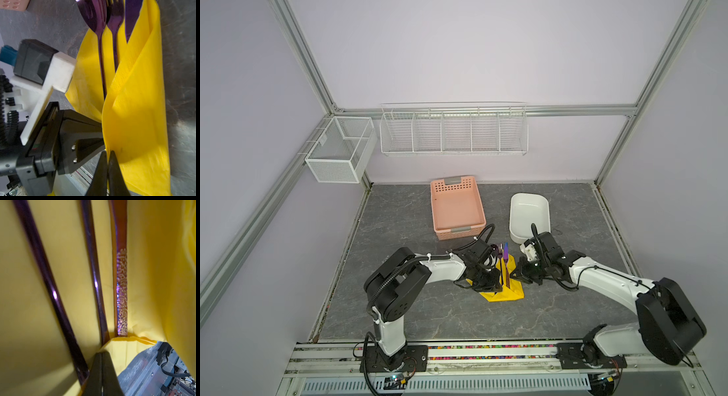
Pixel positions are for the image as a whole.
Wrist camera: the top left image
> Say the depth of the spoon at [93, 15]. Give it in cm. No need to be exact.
12
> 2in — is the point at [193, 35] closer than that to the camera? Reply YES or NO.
NO
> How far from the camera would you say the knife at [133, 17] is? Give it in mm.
99
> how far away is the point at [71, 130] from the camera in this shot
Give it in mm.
128
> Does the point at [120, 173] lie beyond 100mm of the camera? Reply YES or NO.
NO
